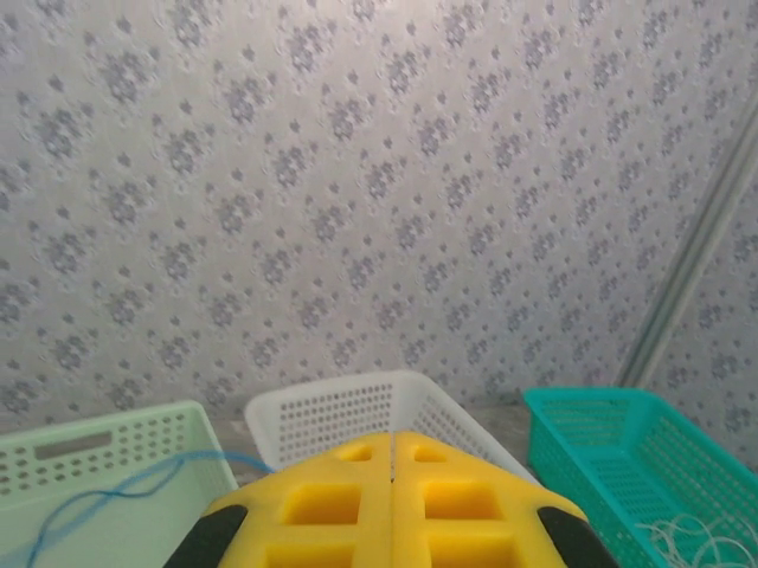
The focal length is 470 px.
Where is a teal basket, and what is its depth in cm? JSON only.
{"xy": [614, 450], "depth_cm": 75.5}
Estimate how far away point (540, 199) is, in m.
0.689
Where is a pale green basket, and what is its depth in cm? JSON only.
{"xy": [51, 464], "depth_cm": 47.4}
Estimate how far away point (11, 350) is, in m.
0.535
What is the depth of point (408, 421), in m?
0.650
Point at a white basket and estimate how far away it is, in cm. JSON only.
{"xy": [299, 420], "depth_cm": 56.7}
